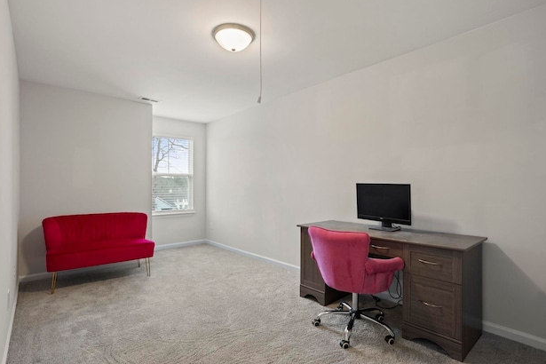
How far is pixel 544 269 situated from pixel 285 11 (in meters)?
2.94

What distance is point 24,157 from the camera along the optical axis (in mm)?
3984

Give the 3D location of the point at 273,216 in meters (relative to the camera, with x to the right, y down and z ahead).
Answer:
(0.01, 0.56, 4.81)

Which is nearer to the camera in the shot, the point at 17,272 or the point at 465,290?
the point at 465,290

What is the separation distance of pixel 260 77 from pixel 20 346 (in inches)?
141

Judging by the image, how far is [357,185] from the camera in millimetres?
3298

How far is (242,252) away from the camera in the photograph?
5415 millimetres

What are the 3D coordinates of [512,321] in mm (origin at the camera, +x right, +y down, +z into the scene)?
(2027, 1183, 2469)

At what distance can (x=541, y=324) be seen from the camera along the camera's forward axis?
2.34 metres

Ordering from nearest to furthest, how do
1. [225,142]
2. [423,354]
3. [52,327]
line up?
[423,354] < [52,327] < [225,142]

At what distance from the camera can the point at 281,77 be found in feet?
12.6

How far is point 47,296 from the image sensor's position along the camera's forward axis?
11.2ft

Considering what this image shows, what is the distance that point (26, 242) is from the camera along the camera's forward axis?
13.0 feet

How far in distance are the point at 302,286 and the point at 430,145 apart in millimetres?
2075

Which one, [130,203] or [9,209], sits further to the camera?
[130,203]

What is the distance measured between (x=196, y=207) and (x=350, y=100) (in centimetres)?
407

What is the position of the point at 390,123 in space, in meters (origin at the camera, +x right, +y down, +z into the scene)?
(1.32, -0.66, 3.31)

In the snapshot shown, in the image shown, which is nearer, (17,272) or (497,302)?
(497,302)

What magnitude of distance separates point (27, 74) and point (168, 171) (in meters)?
2.72

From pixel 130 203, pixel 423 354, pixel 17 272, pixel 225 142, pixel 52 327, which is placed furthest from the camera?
pixel 225 142

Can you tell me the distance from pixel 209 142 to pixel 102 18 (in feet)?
12.9

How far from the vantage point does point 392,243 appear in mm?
2605

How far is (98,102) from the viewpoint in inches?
181
